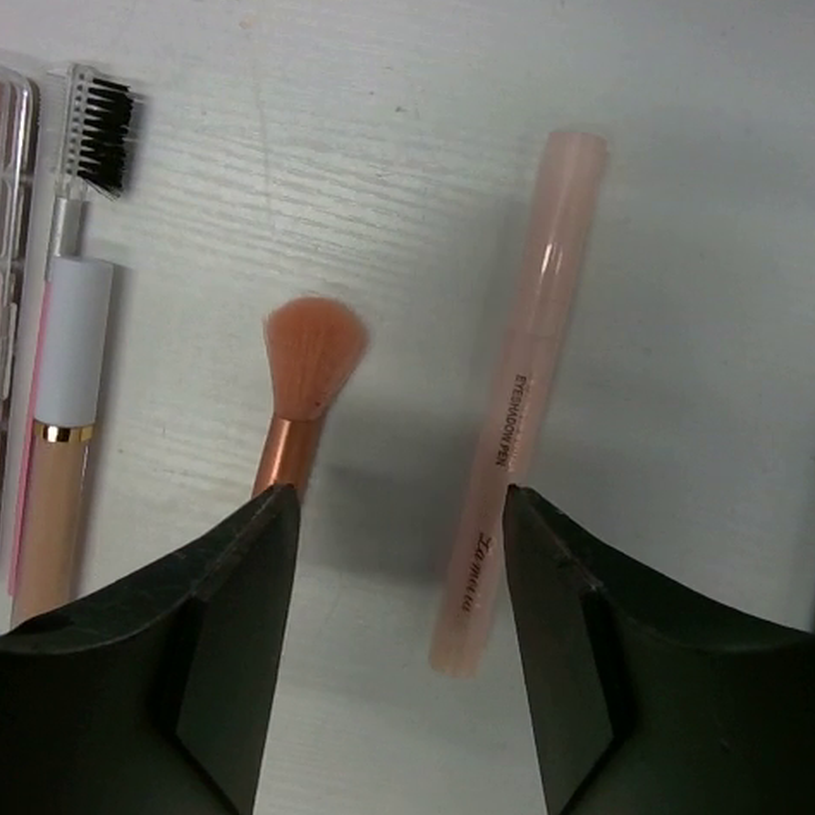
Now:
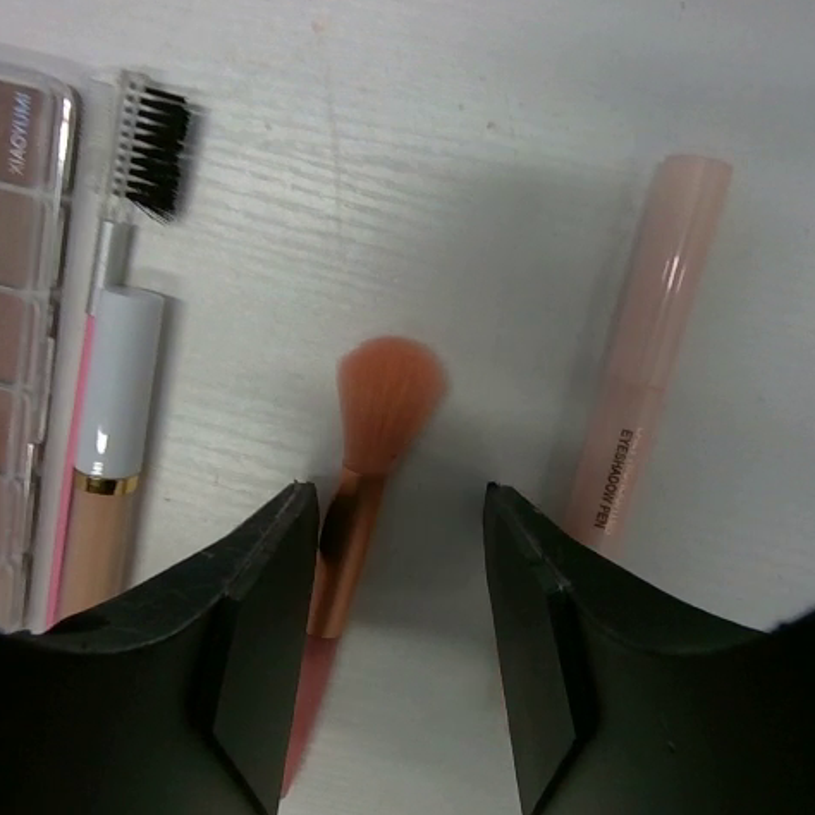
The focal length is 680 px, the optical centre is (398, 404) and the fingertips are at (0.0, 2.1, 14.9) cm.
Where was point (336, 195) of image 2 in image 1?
[264, 173]
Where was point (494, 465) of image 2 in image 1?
[412, 412]
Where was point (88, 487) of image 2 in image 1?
[46, 435]
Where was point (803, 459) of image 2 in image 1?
[687, 405]
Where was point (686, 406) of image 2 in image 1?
[579, 356]
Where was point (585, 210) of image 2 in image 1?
[484, 184]
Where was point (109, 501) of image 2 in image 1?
[64, 447]
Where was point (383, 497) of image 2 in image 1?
[310, 441]
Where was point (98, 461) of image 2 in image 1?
[55, 411]
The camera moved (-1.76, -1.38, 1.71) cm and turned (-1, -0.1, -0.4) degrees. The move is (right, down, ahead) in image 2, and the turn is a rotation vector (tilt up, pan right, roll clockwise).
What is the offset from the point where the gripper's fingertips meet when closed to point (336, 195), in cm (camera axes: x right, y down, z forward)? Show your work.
Match in image 1: (264, 173)
Lens distortion: small
Without the rotation = (264, 173) rotated by (1, 0.1, 0.4) degrees = (266, 159)
Disparity in x = 266 - 336 = -70 px
Pixels from centre = 266 - 398 = -132 px
Depth = (focal length × move right - pixels from centre × move ahead) / disparity = (680 × (-1.76) - (-132) × 1.71) / (-70) = (-1196.8 - (-225.72)) / (-70) = -971.08 / (-70) = 13.9 cm
Right of the camera = (x - centre x) × depth / focal length = (336 - 398) × 13.9 / 680 = -1.3 cm
Down from the camera = (y - centre y) × depth / focal length = (195 - 404) × 13.9 / 680 = -4.3 cm
From the fingertips = (right, down, depth) - fingertips = (-1.3, -4.3, 13.9) - (0.0, 2.1, 14.9) = (-1.3, -6.4, -1.0) cm
Would the fingertips close on that exact spot? no
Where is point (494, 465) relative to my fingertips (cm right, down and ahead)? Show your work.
Match in image 1: (412, 412)
Lens distortion: small
Without the rotation = (412, 412) rotated by (1, 0.1, 0.4) degrees = (413, 400)
Disparity in x = 413 - 494 = -81 px
Pixels from centre = 413 - 398 = 15 px
Depth = (focal length × move right - pixels from centre × move ahead) / disparity = (680 × (-1.76) - 15 × 1.71) / (-81) = (-1196.8 - 25.65) / (-81) = -1222.45 / (-81) = 15.1 cm
Right of the camera = (x - centre x) × depth / focal length = (494 - 398) × 15.1 / 680 = 2.1 cm
Down from the camera = (y - centre y) × depth / focal length = (465 - 404) × 15.1 / 680 = 1.4 cm
From the fingertips = (right, down, depth) - fingertips = (2.1, 1.4, 15.1) - (0.0, 2.1, 14.9) = (2.1, -0.7, 0.2) cm
Would the fingertips close on that exact spot? maybe
